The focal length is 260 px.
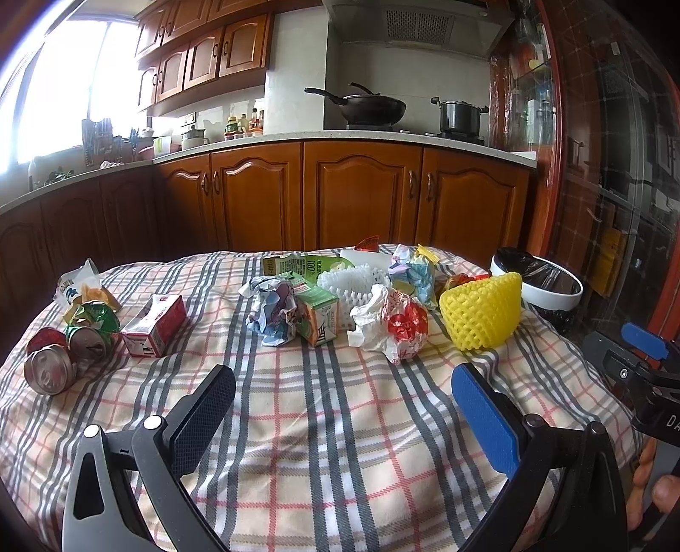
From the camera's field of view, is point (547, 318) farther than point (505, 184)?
No

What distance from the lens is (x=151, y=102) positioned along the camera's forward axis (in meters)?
1.134

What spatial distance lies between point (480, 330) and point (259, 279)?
23.6 centimetres

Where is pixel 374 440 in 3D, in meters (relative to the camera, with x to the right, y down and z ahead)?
(0.025, 0.119, 0.181)

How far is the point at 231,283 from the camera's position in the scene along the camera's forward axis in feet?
1.257

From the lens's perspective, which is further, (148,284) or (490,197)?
(490,197)

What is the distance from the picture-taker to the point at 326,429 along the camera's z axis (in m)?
0.190

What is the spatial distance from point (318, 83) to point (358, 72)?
0.335 metres

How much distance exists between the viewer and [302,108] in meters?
1.104

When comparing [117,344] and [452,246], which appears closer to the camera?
[117,344]

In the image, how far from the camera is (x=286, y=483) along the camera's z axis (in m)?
0.145

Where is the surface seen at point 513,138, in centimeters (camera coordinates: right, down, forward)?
(89.8, -78.0, 101.7)

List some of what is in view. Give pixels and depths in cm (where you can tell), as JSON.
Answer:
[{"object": "kitchen cabinets", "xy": [361, 195], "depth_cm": 97.8}, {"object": "table", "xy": [323, 425], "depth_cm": 19.3}, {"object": "yellow net", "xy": [483, 312]}]

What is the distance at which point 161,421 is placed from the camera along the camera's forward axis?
2.52 inches

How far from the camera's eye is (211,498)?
4.79 inches

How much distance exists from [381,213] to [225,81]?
125.4 cm

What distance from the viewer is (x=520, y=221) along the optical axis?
89.1 cm

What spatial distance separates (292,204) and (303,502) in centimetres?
104.6
